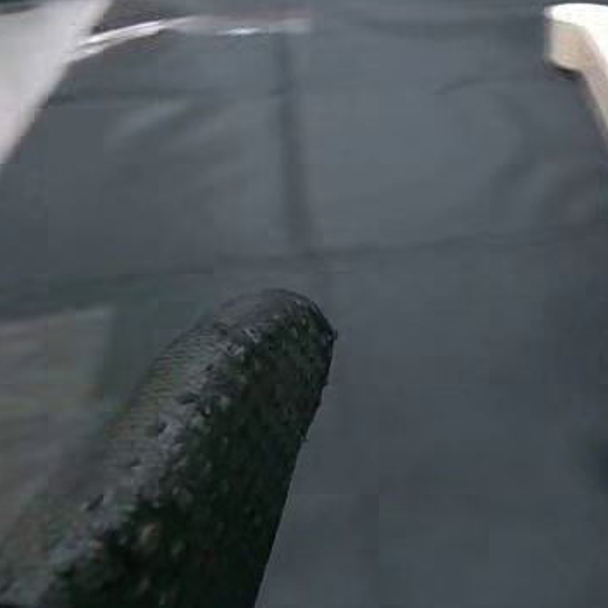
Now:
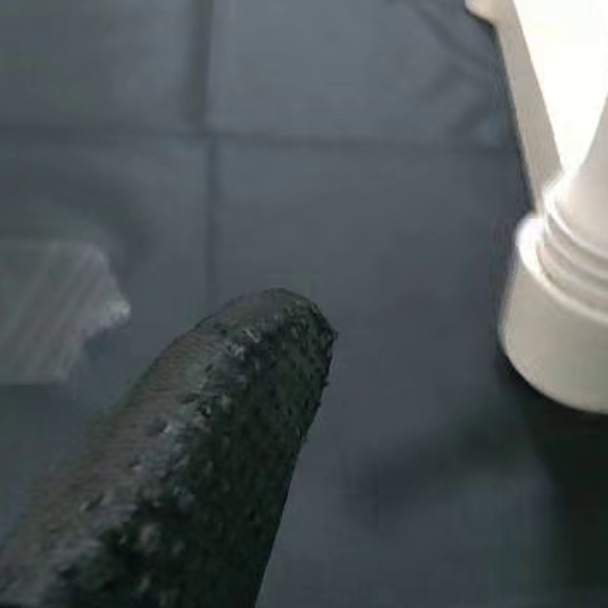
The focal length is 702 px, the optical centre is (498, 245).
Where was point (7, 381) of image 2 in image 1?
hidden
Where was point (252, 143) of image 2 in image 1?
[356, 258]
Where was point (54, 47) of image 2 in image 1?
[160, 189]
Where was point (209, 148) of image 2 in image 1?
[317, 270]
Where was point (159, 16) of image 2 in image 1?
[247, 140]
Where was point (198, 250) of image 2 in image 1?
hidden
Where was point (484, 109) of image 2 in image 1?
[572, 182]
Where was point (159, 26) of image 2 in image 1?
[249, 151]
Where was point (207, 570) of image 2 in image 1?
on the gripper
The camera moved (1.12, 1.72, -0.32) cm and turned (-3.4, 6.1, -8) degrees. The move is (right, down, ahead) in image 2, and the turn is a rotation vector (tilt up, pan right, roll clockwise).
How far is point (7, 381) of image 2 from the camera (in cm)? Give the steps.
Match in image 1: hidden, so can't triangulate
Depth ~ 15.0 cm
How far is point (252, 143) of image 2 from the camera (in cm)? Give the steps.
Match in image 1: (356, 258)
Lens distortion: small
Corrected for the turn = (356, 258) rotated by (3.4, -6.1, 8) degrees = (279, 190)
Disparity in y = 190 - 143 = 47 px
Pixels from centre = 190 - 245 = -55 px
Depth = (focal length * move down - pixels from centre * move ahead) / disparity = (702 * 1.72 - (-55) * (-0.32)) / 47 = (1207.44 - 17.6) / 47 = 1189.84 / 47 = 25.3 cm
